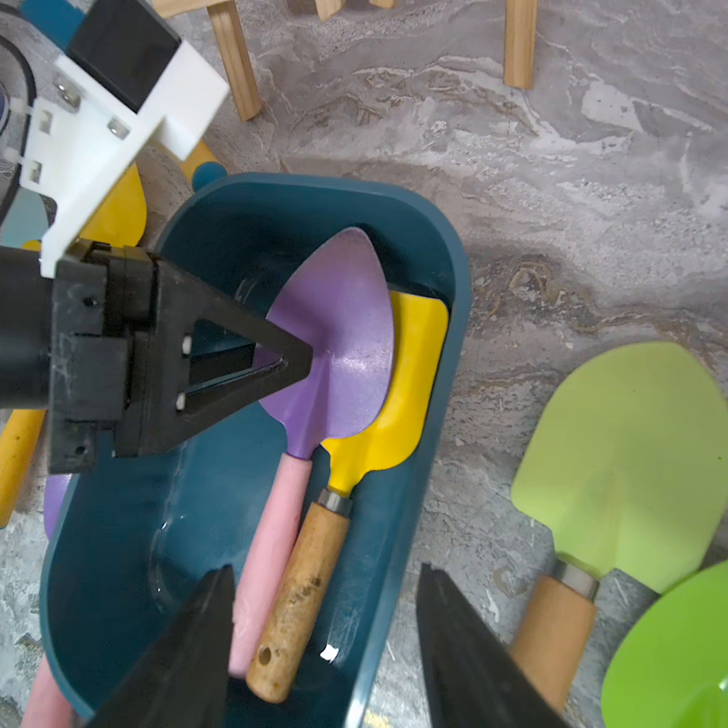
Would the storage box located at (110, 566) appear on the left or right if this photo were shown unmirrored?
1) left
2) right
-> 1
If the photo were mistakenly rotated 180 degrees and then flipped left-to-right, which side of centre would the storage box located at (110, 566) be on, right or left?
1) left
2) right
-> 1
